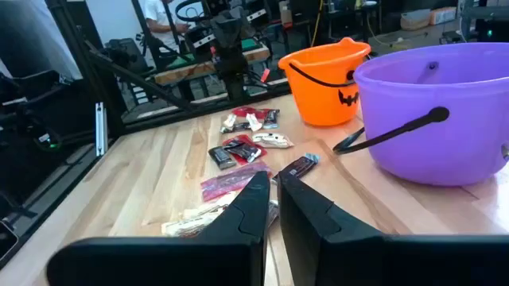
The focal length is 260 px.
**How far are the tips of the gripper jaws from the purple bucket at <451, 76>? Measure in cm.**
About 37.1 cm.

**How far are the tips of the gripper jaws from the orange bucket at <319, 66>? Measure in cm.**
About 36.3 cm.

